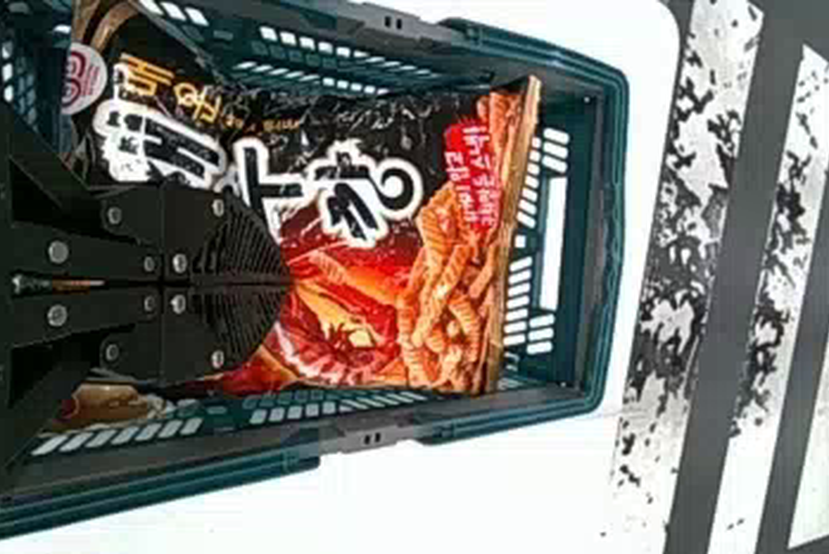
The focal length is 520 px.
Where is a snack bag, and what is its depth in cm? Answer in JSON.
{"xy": [383, 177], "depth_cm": 26.8}
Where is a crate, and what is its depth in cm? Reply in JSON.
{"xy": [343, 48], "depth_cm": 24.6}
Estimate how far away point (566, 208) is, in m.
0.328
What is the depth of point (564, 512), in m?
0.512
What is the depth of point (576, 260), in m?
0.318
